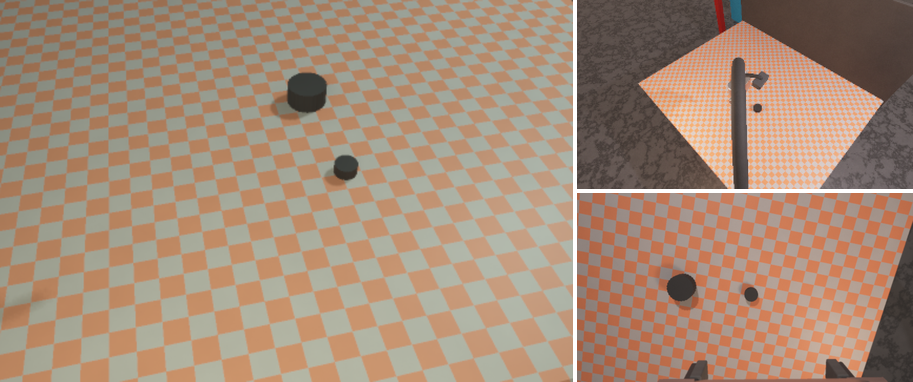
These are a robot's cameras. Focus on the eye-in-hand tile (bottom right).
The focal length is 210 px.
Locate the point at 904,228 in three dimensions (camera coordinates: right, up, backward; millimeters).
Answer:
(292, 108, -391)

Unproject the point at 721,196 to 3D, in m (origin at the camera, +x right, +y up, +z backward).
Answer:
(-0.042, 0.162, -0.381)

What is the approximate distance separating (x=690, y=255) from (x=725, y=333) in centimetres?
16.6

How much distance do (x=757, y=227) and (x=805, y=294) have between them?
158mm

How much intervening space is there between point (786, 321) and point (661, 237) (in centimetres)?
28.5

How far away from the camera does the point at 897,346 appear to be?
112.7 centimetres

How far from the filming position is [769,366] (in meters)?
0.44

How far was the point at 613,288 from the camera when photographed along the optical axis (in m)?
0.41

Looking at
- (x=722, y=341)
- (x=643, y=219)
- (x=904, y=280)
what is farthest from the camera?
(x=904, y=280)

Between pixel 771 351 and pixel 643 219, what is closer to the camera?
pixel 643 219

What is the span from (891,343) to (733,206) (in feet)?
3.83

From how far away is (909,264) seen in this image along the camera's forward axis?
1.05 m

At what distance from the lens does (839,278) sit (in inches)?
16.07

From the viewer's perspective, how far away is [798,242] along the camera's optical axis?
0.40 m

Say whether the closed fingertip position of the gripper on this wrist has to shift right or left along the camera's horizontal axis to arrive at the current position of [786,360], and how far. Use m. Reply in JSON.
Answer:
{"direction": "right", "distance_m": 0.071}

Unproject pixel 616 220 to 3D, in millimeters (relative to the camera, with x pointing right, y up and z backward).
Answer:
(-234, 122, -389)

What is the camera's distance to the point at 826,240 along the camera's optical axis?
0.40 metres

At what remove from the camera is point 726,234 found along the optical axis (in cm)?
39.3

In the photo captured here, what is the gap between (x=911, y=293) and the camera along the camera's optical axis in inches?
42.28

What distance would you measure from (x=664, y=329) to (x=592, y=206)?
26.0 cm

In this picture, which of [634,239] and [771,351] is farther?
[771,351]

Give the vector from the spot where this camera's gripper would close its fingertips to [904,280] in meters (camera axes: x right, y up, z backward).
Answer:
(0.778, 0.092, -0.913)

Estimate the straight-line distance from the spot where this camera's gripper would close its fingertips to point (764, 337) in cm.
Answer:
28.6

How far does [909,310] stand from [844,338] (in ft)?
3.01

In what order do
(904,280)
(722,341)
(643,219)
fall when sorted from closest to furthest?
1. (643,219)
2. (722,341)
3. (904,280)

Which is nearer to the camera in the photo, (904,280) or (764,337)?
(764,337)

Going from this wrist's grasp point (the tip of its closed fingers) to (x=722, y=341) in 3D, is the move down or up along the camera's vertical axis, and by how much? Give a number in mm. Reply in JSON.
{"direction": "down", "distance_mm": 52}
